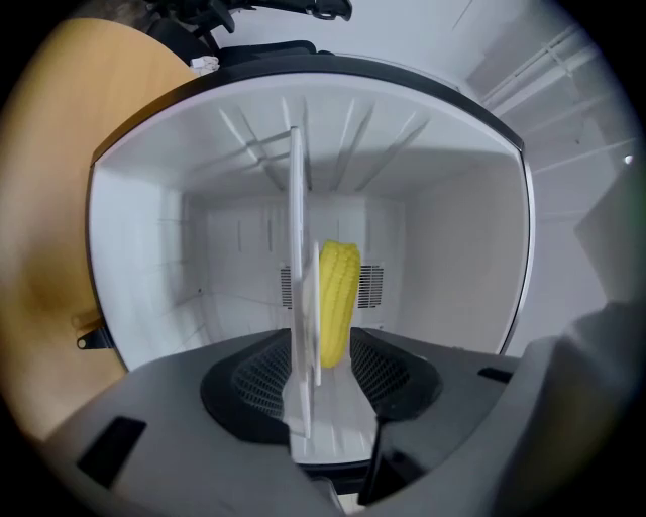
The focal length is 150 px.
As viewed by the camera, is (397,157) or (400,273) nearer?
(397,157)

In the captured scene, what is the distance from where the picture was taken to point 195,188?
164 mm

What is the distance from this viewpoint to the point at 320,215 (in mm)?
254

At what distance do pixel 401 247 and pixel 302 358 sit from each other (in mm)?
249

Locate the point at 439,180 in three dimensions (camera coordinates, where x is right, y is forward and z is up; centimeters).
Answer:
(14.1, 14.7, 9.4)

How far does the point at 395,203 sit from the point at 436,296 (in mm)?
171

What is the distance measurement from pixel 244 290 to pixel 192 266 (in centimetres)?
10.0

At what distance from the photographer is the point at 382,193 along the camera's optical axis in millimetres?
226

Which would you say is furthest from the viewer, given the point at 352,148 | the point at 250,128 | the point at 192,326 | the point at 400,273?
the point at 400,273

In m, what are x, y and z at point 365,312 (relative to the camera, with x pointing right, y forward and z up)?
(0.085, 0.286, -0.110)

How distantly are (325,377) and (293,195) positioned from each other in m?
0.318

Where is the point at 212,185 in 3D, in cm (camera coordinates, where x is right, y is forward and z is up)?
(-14.8, 16.7, 9.7)

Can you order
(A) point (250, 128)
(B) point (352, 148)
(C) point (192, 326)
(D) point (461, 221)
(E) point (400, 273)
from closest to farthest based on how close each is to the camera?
(A) point (250, 128), (B) point (352, 148), (D) point (461, 221), (C) point (192, 326), (E) point (400, 273)

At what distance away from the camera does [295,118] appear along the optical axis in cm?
7.6

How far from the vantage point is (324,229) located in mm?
258

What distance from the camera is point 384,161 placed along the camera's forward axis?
0.127 meters

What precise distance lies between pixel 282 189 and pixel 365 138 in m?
0.150

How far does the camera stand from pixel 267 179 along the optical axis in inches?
6.73

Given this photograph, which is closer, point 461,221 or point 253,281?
point 461,221

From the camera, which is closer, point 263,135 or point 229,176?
point 263,135

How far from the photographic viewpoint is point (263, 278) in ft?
0.847

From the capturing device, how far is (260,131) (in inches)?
3.33

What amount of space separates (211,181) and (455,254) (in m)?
0.308
